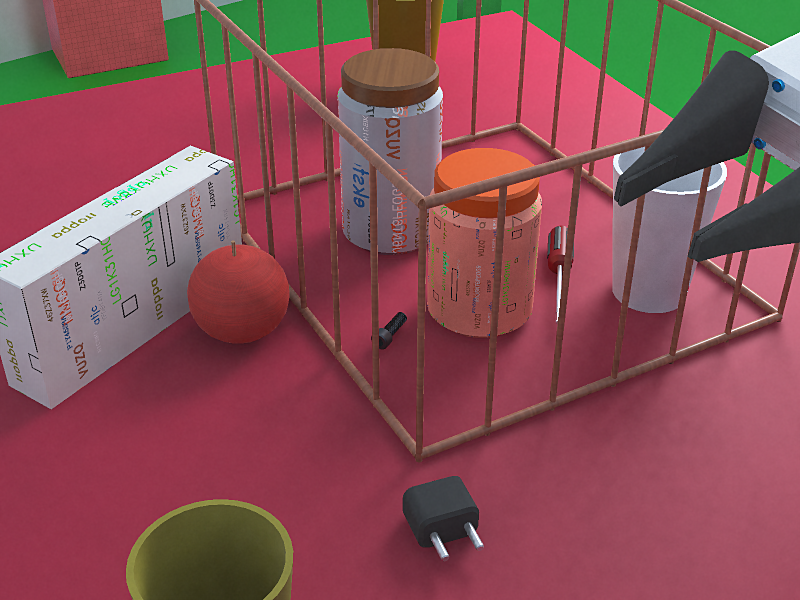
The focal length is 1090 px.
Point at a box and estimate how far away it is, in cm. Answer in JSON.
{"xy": [111, 273], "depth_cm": 65.6}
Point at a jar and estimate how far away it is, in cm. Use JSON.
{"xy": [399, 132], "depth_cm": 72.4}
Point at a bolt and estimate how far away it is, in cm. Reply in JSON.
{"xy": [390, 330], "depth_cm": 70.2}
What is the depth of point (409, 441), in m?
0.622
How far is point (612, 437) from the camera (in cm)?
63.5
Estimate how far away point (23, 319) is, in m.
0.616
